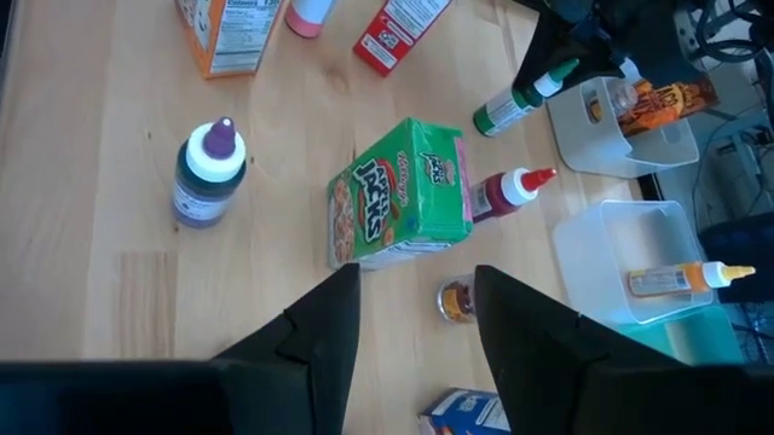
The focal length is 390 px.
Measured sideways from the fingers, the position of the orange box seen at (x=230, y=24) is 11.2cm left.
If you compare the red bottle and the green cereal box seen at (x=399, y=201), the one nearest the gripper jaws is the green cereal box.
To bring the jaws onto the orange box seen at (x=230, y=24) vertically in the wrist view, the gripper should travel 8.2cm up.
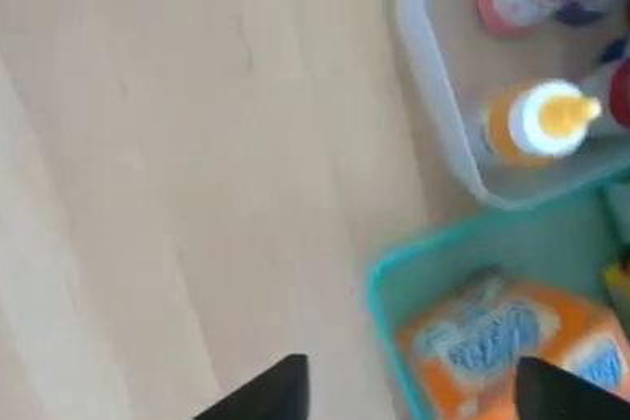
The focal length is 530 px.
Measured sideways from the fingers, the position of the small yellow bottle seen at (x=528, y=129) is 4.9cm right.
To bring the jaws onto the small yellow bottle seen at (x=528, y=129) vertically in the wrist view, the gripper should travel 4.2cm up.
